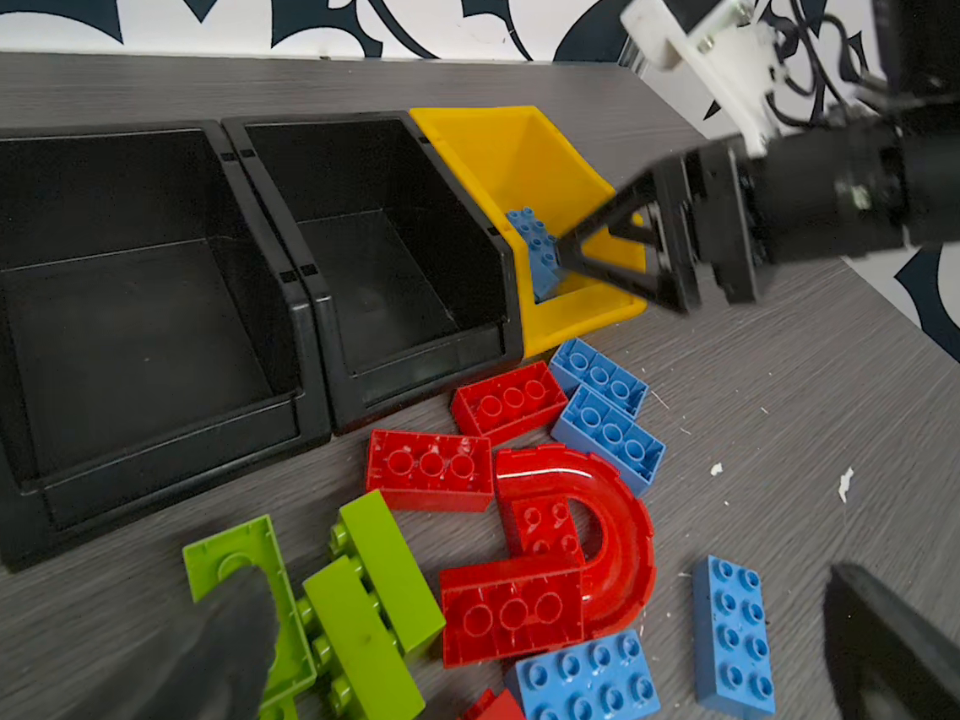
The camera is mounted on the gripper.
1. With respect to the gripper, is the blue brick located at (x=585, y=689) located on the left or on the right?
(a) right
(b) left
a
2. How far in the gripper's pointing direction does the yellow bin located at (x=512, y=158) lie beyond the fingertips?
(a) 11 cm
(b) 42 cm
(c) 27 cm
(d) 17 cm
b
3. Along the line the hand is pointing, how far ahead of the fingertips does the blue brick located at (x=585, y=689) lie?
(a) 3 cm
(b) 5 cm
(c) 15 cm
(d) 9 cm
d
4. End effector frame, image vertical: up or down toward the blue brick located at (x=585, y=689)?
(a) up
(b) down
b
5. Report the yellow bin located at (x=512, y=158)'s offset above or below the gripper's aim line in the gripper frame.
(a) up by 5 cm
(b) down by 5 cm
b
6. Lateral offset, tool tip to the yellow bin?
Left by 2 cm.
